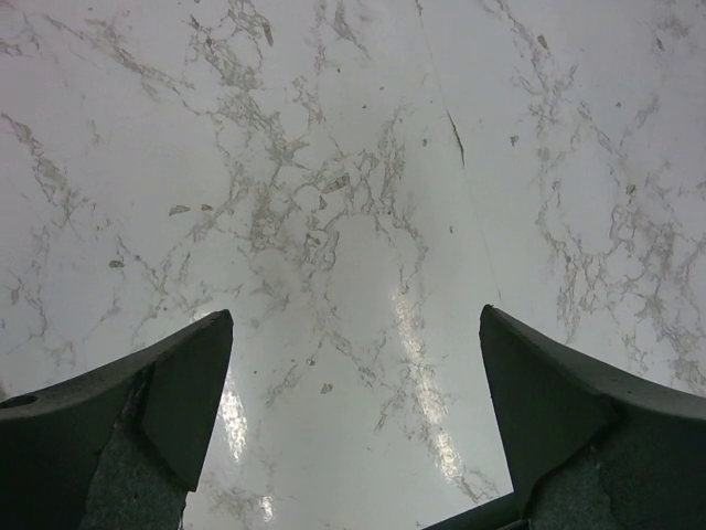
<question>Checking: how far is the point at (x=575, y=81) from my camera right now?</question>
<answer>Around 40.4 cm.</answer>
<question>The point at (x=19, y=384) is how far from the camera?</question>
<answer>It's 31.2 cm away.</answer>
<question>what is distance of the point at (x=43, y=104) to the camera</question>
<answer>The point at (x=43, y=104) sits about 32.3 cm away.</answer>
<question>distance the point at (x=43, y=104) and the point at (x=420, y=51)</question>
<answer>About 30.5 cm apart.</answer>
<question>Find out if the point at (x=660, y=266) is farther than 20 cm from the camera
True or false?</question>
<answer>true</answer>
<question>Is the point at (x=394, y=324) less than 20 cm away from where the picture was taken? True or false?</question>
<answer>false</answer>
